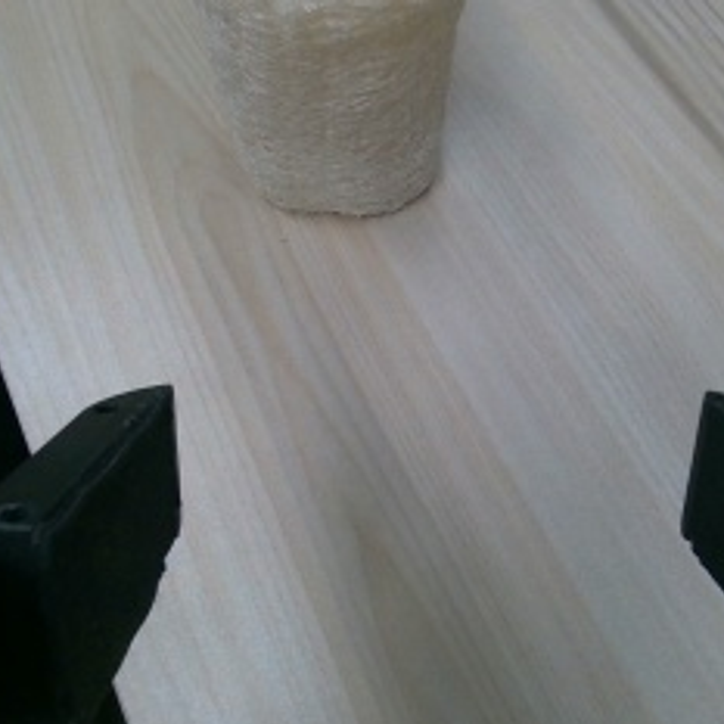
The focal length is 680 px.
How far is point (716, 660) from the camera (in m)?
0.153
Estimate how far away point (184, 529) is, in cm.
16.6
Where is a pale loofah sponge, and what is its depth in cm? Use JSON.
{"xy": [330, 66], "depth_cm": 13.8}
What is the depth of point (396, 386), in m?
0.175
